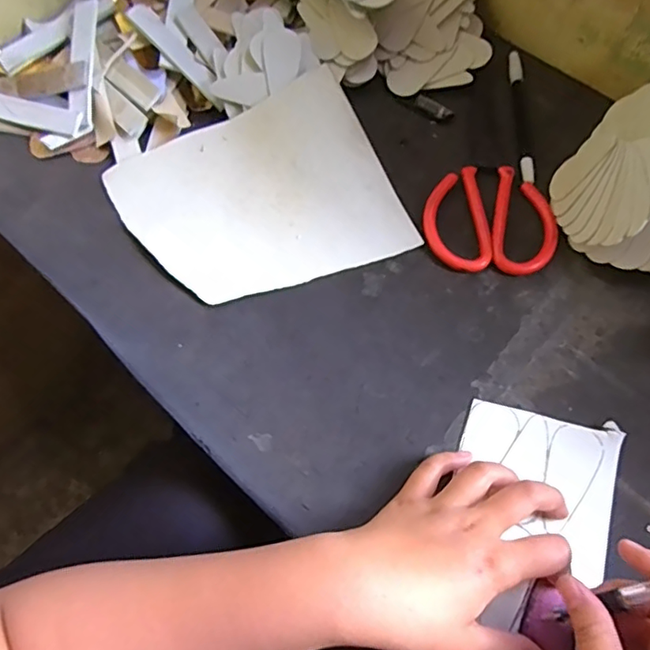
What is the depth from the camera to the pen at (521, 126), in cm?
46.1
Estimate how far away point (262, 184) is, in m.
0.383
